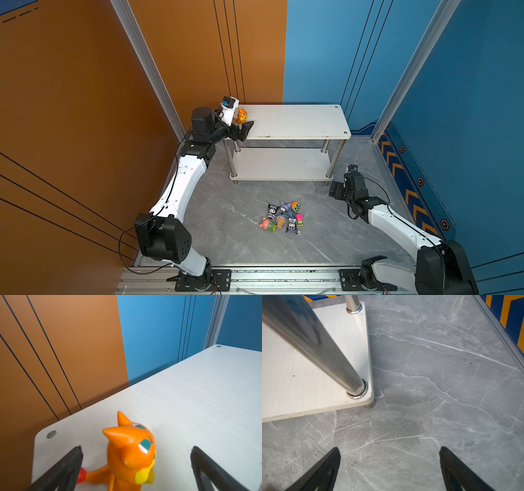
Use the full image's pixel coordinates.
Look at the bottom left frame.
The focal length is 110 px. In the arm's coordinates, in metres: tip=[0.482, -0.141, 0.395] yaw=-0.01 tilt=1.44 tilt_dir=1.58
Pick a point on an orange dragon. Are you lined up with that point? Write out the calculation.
Orange dragon: pixel (130, 451)
Where the gripper would land, going straight down: (135, 453)
Offset right in the picture ≈ -0.001 m
Offset up in the picture ≈ -0.011 m
Picture right, in the arm's axes = (cos(yaw), sin(yaw)) = (cos(-0.01), sin(-0.01)) = (1.000, -0.010)
Picture up, in the arm's axes = (-sin(yaw), cos(yaw)) = (0.010, 1.000)
Move = offset right · picture right + offset up · picture up = -0.001 · (1.000, -0.010) + (-0.011) · (0.010, 1.000) = (-0.001, -0.011) m
Target = tip + move = (0.482, -0.141) + (-0.001, -0.011) = (0.481, -0.152) m
Distance to move = √((-0.001)² + (-0.011)²) = 0.011 m
Lined up (within 0.02 m)? 0.011 < 0.02, so yes
